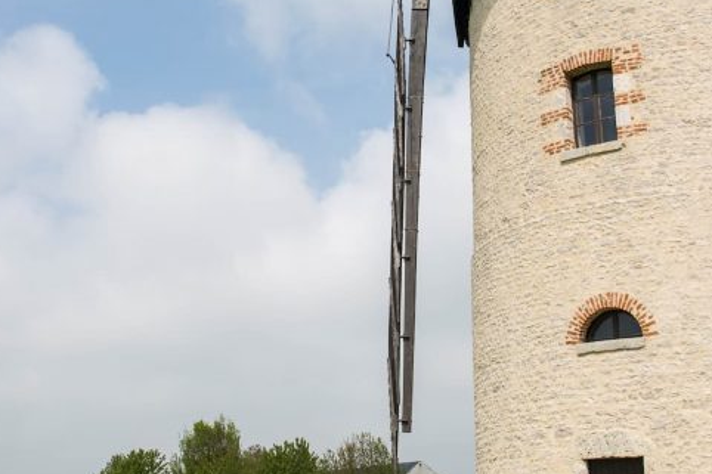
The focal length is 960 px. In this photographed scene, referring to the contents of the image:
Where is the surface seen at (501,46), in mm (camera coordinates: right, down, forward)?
(2564, -3355, 16612)

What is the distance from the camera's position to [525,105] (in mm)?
15847

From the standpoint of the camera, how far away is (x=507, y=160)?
52.6ft

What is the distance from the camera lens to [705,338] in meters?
13.5

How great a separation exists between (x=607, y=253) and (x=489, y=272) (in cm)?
247

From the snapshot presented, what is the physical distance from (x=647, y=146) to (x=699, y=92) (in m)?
1.14

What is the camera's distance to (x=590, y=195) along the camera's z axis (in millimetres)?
14676

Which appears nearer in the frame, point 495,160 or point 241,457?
point 495,160

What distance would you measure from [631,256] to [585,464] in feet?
10.2

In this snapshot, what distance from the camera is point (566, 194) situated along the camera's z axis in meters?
14.9

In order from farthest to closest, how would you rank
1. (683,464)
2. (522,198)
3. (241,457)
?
(241,457), (522,198), (683,464)

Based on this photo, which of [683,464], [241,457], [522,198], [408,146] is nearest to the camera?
[683,464]

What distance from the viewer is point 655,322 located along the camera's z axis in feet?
45.1

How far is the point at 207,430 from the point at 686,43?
5065 centimetres

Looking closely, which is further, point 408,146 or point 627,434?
point 408,146

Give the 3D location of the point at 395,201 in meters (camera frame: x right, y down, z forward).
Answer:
(0.83, -0.75, 19.87)

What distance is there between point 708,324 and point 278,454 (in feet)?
156

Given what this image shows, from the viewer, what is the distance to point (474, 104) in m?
17.5

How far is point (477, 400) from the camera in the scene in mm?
16289

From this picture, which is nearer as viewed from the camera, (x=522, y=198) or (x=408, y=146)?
(x=522, y=198)

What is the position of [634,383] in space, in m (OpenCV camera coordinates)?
(3.99, 2.07, 13.77)

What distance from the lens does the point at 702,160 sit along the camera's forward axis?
14048 millimetres

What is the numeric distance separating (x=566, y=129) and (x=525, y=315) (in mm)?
3042
